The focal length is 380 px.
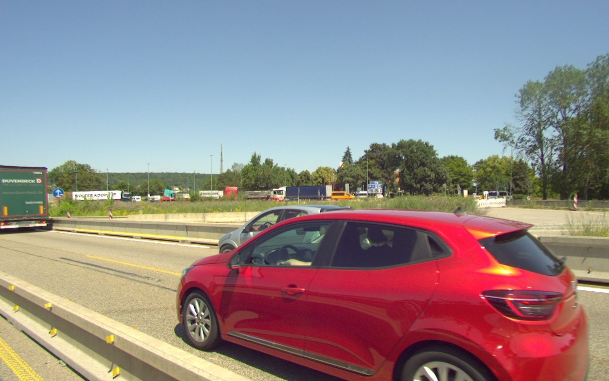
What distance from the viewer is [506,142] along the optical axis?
194ft

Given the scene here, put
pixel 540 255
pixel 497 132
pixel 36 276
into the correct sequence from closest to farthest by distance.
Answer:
pixel 540 255, pixel 36 276, pixel 497 132

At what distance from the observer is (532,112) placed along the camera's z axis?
5324cm

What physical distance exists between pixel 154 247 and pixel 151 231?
2978 millimetres

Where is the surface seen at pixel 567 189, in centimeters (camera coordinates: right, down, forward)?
(3494, -8, 5075)

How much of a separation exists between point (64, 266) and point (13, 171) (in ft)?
55.1

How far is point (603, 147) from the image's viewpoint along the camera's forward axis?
4664 centimetres

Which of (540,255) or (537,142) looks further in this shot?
(537,142)

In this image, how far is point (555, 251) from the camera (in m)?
2.05

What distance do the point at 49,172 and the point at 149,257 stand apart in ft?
54.6

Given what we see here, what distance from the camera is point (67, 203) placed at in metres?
53.4

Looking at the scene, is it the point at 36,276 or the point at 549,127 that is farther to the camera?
the point at 549,127

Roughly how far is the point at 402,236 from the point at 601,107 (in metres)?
54.5

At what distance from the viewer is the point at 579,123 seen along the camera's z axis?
4653 centimetres

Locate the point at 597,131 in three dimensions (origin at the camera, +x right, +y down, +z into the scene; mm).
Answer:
(32729, -6406, 42883)

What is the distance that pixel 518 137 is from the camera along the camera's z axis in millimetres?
57914

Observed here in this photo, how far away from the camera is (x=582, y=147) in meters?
53.0

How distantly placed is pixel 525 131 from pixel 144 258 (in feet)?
198

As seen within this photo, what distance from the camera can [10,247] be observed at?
15287 mm

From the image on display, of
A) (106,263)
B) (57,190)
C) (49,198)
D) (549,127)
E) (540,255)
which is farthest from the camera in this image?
(549,127)

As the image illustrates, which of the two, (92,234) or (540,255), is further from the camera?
(92,234)

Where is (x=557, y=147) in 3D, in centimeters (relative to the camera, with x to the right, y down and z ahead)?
(3473, -561, 5253)

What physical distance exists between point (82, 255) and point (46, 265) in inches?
77.6
